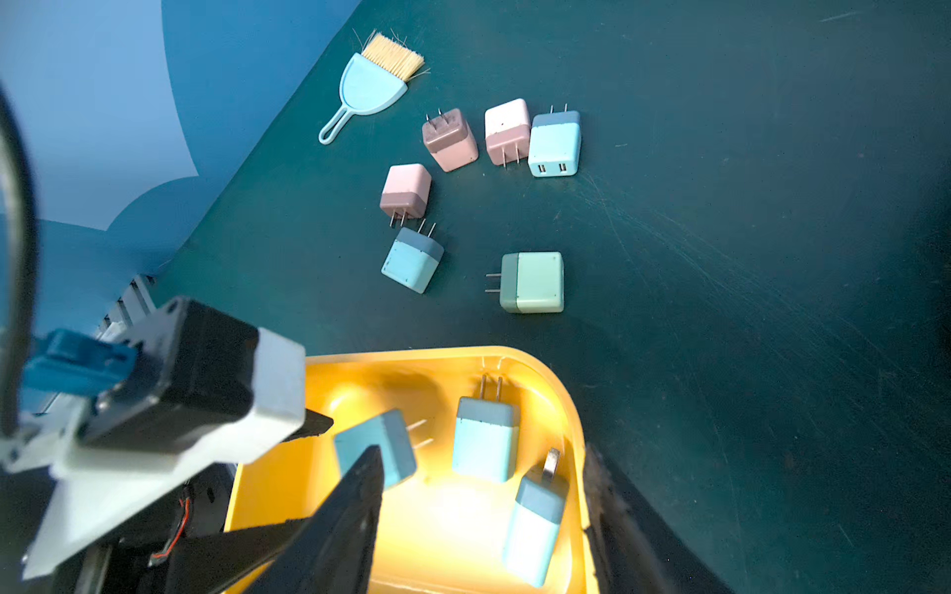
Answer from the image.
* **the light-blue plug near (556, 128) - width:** 4 centimeters
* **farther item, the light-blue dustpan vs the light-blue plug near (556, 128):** the light-blue dustpan
